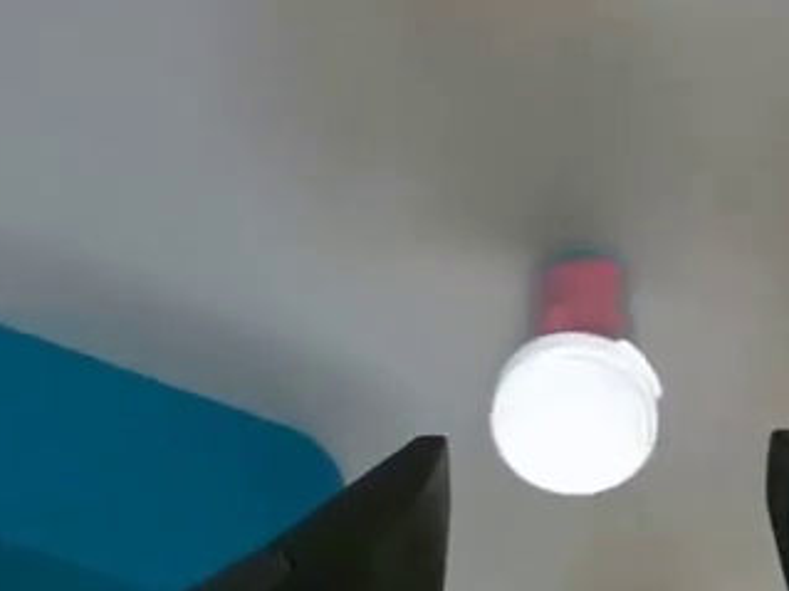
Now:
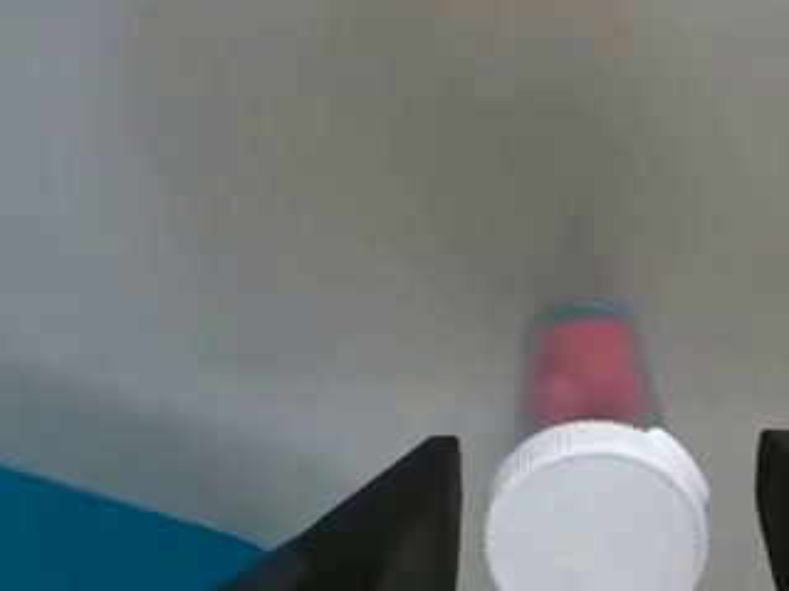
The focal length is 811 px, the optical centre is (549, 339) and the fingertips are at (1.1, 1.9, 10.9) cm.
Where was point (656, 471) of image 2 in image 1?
[620, 371]
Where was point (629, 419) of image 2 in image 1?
[606, 332]
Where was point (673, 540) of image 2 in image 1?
[631, 423]
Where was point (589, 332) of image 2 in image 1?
[583, 270]
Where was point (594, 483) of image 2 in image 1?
[574, 377]
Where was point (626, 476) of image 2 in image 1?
[598, 374]
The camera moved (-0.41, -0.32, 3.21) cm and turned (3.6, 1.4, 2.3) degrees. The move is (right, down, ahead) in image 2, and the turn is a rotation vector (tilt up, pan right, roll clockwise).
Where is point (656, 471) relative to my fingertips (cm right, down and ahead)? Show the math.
Match in image 1: (620, 371)
Lens distortion: small
Without the rotation = (620, 371) rotated by (-3.6, -1.4, -2.3) degrees = (603, 420)
Disparity in x = 603 − 656 = -53 px
Pixels from centre = 603 − 549 = 54 px
Depth = (focal length × move right − pixels from centre × move ahead) / disparity = (811 × (-0.41) − 54 × 3.21) / (-53) = (-332.51 − 173.34) / (-53) = -505.85 / (-53) = 9.5 cm
Right of the camera = (x − centre x) × depth / focal length = (656 − 549) × 9.5 / 811 = 1.3 cm
Down from the camera = (y − centre y) × depth / focal length = (471 − 339) × 9.5 / 811 = 1.5 cm
Offset = (right, down, depth) − fingertips = (1.3, 1.5, 9.5) − (1.1, 1.9, 10.9) = (0.2, -0.4, -1.4) cm
Would the fingertips close on that exact spot? yes
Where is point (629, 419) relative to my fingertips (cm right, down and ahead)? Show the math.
Match in image 1: (606, 332)
Lens distortion: small
Without the rotation = (606, 332) rotated by (-3.6, -1.4, -2.3) degrees = (587, 381)
Disparity in x = 587 − 629 = -42 px
Pixels from centre = 587 − 549 = 38 px
Depth = (focal length × move right − pixels from centre × move ahead) / disparity = (811 × (-0.41) − 38 × 3.21) / (-42) = (-332.51 − 121.98) / (-42) = -454.49 / (-42) = 10.8 cm
Right of the camera = (x − centre x) × depth / focal length = (629 − 549) × 10.8 / 811 = 1.1 cm
Down from the camera = (y − centre y) × depth / focal length = (419 − 339) × 10.8 / 811 = 1.1 cm
Offset = (right, down, depth) − fingertips = (1.1, 1.1, 10.8) − (1.1, 1.9, 10.9) = (0.0, -0.8, -0.1) cm
Would the fingertips close on that exact spot? yes
